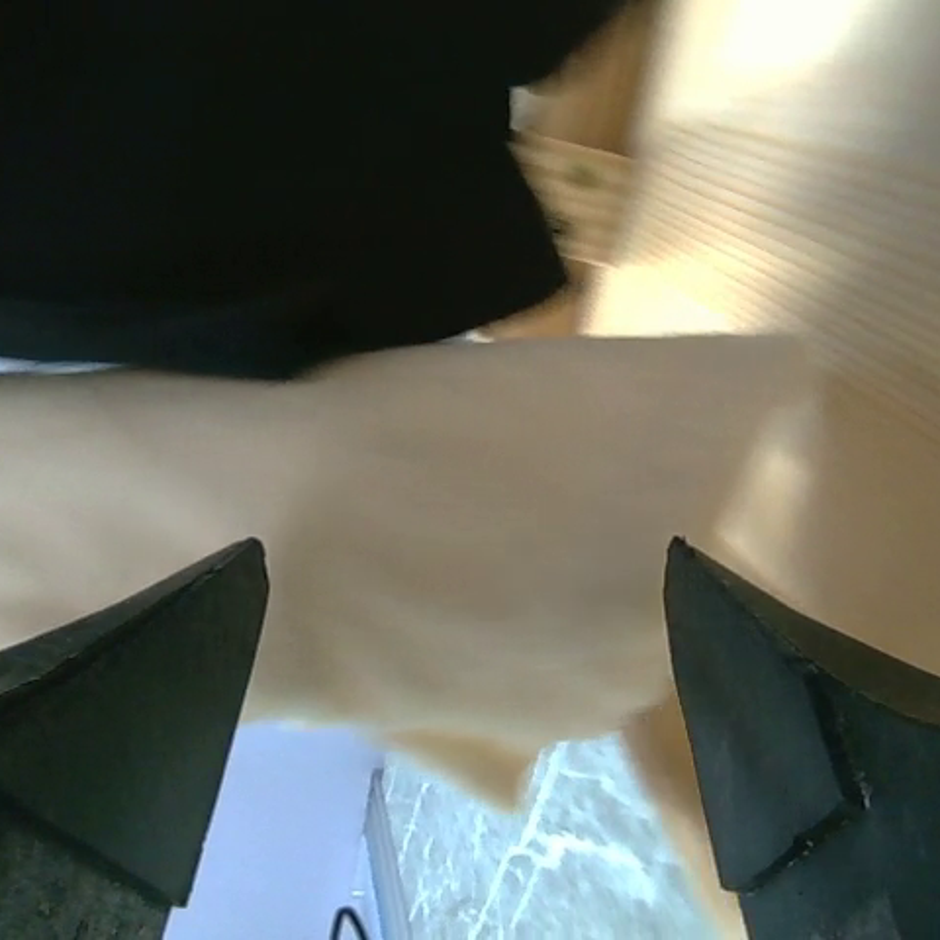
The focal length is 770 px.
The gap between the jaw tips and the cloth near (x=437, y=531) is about 1.1 in.
